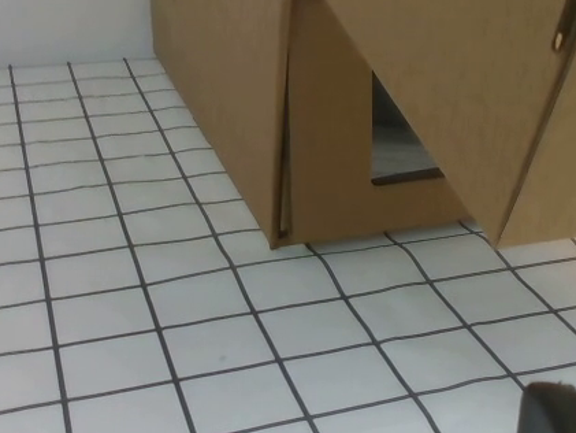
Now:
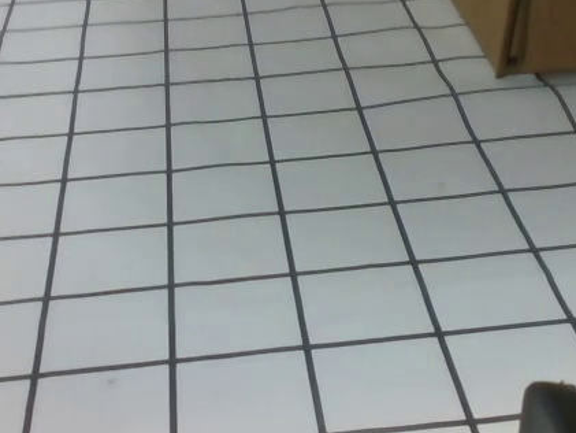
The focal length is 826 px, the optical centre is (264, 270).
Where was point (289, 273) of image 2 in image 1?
out of view
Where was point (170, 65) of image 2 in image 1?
out of view
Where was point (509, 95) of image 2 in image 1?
[283, 265]
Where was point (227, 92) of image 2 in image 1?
[10, 276]
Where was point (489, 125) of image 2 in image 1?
[265, 295]
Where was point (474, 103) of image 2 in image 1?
[251, 275]
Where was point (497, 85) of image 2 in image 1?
[271, 256]
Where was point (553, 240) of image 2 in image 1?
[325, 406]
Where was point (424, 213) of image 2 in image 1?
[207, 388]
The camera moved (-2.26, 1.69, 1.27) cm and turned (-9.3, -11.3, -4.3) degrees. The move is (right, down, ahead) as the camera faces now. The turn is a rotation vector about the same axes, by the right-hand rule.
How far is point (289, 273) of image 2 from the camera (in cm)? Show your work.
Same point in image 1: out of view, so can't triangulate
Depth: about 31.9 cm
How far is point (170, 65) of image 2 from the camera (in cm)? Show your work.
Same point in image 1: out of view, so can't triangulate
Depth: about 44.6 cm
